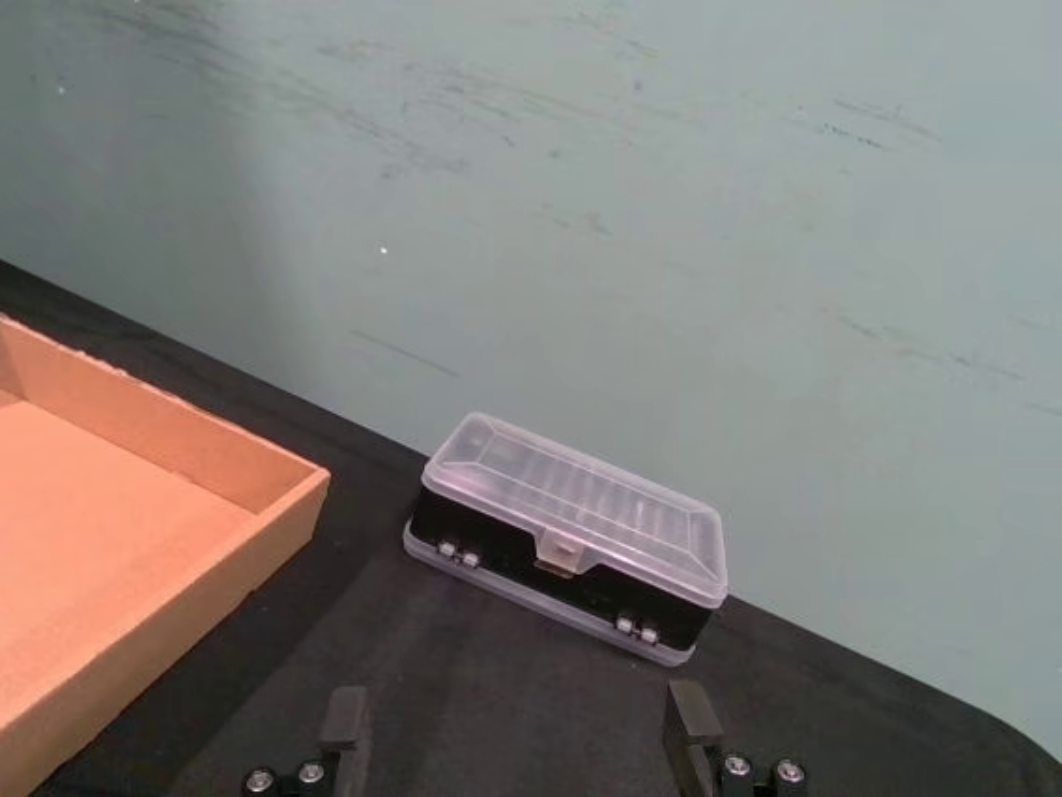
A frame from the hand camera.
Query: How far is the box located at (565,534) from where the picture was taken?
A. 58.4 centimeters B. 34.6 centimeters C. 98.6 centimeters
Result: B. 34.6 centimeters
